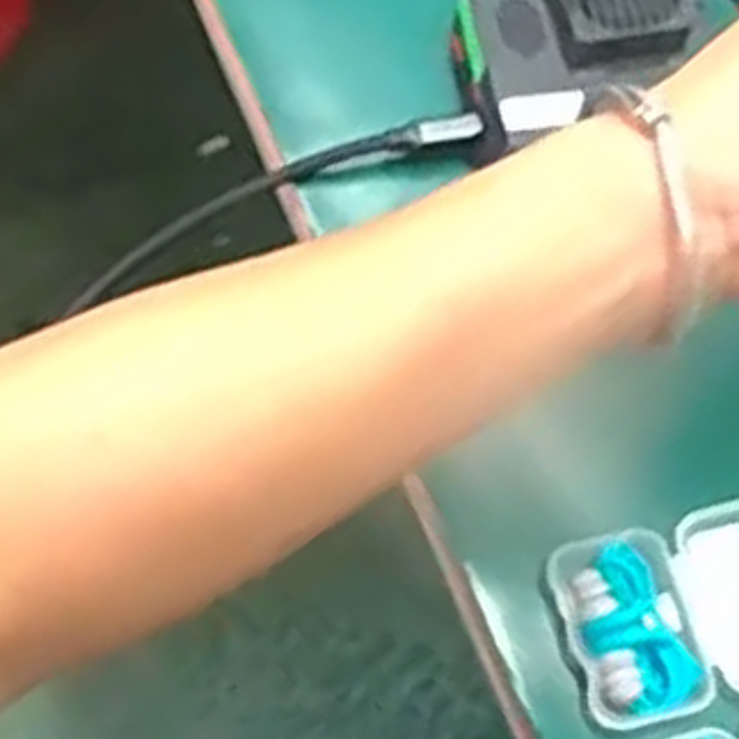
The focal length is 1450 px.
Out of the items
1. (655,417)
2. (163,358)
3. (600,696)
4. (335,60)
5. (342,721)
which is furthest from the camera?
(342,721)

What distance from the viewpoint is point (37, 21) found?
1.36 metres

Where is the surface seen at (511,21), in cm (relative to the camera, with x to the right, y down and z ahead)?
(4.5, -11.0, 47.3)

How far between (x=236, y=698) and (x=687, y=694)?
766 millimetres

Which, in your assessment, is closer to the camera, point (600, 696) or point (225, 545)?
point (225, 545)

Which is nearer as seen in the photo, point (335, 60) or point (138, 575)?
point (138, 575)

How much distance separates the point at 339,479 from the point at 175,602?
0.05 meters

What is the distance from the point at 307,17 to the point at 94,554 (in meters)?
0.27

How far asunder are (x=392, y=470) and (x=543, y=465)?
313 mm

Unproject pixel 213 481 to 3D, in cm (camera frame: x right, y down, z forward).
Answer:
(-3.5, 2.5, 32.5)

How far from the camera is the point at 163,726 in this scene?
111.7 cm

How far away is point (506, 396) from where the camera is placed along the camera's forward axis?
13.35 inches

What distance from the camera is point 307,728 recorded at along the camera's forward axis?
112.6 centimetres

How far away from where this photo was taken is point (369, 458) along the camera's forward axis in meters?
0.34

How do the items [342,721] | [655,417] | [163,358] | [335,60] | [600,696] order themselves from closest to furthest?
[163,358] < [600,696] < [335,60] < [655,417] < [342,721]

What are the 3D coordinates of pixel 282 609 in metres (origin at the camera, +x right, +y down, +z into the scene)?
(-0.069, 0.191, 1.146)

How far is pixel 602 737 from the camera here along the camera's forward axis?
1.326 feet

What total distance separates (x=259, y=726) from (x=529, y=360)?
2.776 ft

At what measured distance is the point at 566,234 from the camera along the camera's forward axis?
326mm

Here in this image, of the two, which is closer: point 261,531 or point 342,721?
point 261,531

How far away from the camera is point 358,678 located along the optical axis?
1.14 m

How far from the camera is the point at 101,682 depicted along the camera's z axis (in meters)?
1.11
